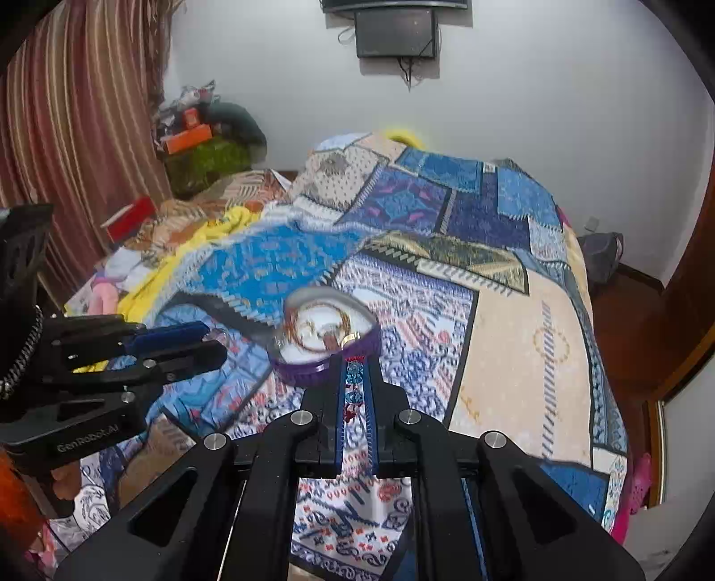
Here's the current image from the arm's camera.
The spot at column 374, row 523 is less than 0.32 m from camera, true? Return a boolean. true
In terms of distance to the camera, which is greater: the spot at column 388, row 195 or the spot at column 211, row 190? spot at column 211, row 190
In this picture, how far from the camera is the spot at column 309, row 294, in m? Just the number. 0.282
